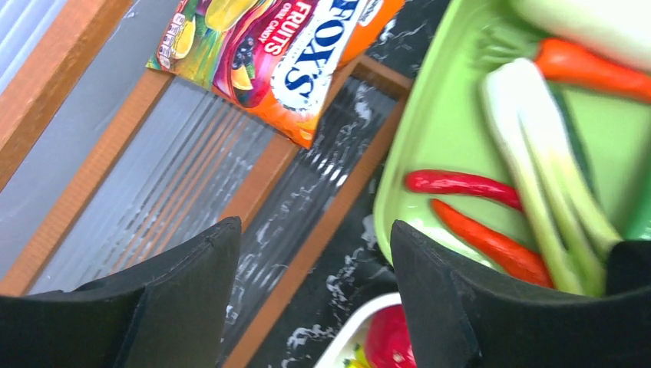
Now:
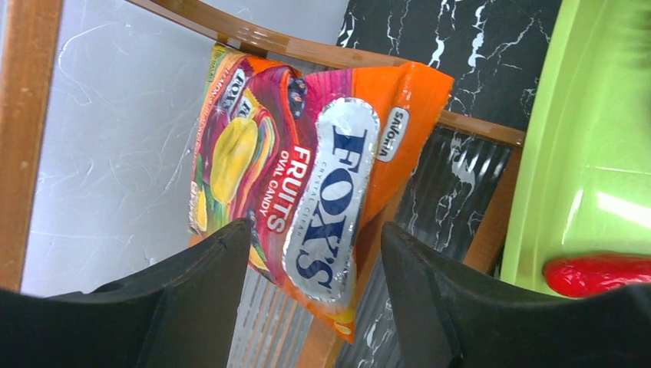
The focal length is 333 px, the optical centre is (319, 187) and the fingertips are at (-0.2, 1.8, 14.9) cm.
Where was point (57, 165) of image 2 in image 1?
out of view
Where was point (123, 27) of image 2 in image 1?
out of view
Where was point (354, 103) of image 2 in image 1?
out of view
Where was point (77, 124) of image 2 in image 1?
out of view
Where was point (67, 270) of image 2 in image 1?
out of view
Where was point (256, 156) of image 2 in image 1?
[260, 2]
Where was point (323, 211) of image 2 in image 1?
[316, 44]
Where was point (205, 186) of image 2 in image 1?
[197, 17]
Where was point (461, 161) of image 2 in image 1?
[363, 102]
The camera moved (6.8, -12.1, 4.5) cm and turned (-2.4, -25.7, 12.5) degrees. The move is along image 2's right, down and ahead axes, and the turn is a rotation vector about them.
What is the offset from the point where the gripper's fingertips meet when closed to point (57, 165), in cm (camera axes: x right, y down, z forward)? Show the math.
Same point in image 1: out of view, so can't triangulate
Depth ≈ 25.0 cm
Right of the camera ≈ -20.0 cm
Down from the camera ≈ -1.7 cm
From the fingertips = (right, down, depth) − fingertips = (-20.0, -1.7, 25.0) − (-0.2, 1.8, 14.9) = (-19.8, -3.5, 10.1) cm
Between the fingers? no
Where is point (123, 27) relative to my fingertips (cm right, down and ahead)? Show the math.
Same point in image 1: out of view, so can't triangulate
Depth ≈ 24.8 cm
Right of the camera ≈ -14.8 cm
Down from the camera ≈ -12.1 cm
From the fingertips = (right, down, depth) − fingertips = (-14.8, -12.1, 24.8) − (-0.2, 1.8, 14.9) = (-14.6, -13.9, 9.9) cm
Between the fingers? no
